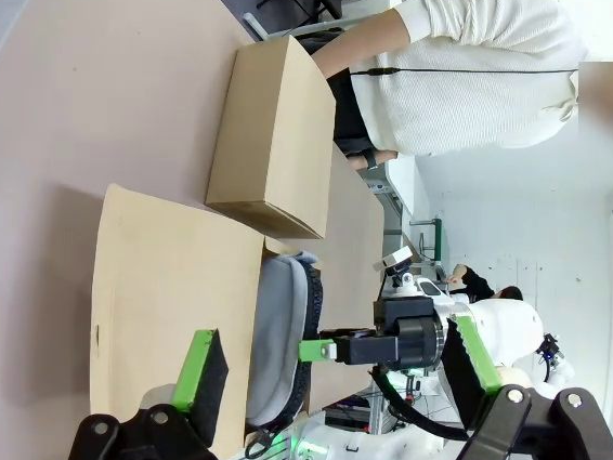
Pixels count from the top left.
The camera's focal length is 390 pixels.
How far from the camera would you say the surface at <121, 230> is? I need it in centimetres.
28.2 cm
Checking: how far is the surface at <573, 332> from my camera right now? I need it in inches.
106.2 in
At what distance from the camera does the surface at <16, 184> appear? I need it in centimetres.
25.0 cm
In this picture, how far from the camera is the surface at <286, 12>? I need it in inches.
82.0 in
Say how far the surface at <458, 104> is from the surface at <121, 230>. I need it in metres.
0.738 m
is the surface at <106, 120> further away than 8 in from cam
yes
